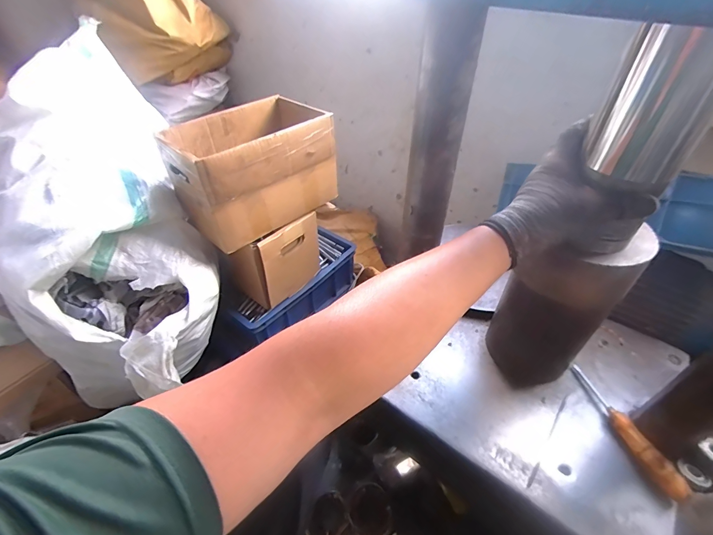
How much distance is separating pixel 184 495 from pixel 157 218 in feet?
1.909

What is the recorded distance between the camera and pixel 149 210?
2.211ft

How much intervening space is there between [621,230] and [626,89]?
0.467 feet

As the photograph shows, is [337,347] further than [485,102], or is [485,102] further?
[485,102]

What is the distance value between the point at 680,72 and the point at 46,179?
901 mm

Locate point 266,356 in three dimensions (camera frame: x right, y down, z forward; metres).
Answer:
(-0.064, 0.063, 0.249)

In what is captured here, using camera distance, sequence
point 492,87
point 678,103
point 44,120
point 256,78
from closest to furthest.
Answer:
point 678,103 → point 44,120 → point 492,87 → point 256,78

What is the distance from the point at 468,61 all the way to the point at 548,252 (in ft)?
0.723

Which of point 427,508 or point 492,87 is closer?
point 427,508

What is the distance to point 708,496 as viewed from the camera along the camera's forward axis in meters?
0.460

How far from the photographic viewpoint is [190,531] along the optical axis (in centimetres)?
19.7

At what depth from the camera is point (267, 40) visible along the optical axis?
1232 mm

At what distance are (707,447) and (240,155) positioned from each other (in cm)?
78.6

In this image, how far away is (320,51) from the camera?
1120mm

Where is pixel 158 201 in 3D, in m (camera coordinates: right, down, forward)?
(-0.394, -0.131, 0.699)

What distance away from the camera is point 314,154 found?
72.7cm

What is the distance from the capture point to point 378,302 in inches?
10.95

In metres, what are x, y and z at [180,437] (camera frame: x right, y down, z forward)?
(-0.106, 0.103, 0.212)

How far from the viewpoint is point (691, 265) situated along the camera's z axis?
0.712 meters

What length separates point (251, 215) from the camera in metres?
0.697

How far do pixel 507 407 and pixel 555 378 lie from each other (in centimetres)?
10.0

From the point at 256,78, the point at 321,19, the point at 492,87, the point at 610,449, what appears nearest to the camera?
the point at 610,449
